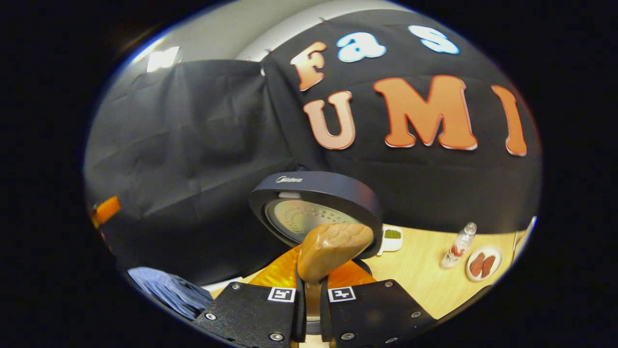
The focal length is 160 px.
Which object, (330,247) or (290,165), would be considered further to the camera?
(290,165)

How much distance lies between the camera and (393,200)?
616 mm

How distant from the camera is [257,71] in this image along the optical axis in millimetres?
820

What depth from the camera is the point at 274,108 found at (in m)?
0.89

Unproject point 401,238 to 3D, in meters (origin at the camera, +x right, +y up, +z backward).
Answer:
(0.362, -0.276, -0.493)

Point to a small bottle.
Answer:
(456, 246)

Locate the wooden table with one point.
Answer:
[420, 280]

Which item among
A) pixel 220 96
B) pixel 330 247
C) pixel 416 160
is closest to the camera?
pixel 330 247

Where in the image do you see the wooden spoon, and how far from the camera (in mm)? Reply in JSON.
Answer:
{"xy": [333, 249], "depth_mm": 75}

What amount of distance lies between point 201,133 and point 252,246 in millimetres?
872

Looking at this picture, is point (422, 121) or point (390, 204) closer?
point (422, 121)

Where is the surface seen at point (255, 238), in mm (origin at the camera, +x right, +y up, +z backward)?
(-379, -479, -943)

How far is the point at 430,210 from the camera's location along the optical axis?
1.631 ft

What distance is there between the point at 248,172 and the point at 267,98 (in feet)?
1.85

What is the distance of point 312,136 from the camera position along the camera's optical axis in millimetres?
861

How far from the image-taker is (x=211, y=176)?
76.9 cm

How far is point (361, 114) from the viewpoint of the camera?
1.876ft

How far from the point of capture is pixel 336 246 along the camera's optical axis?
7.6 centimetres

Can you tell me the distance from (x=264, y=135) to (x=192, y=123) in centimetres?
46.6

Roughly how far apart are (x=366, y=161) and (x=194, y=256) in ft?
3.44
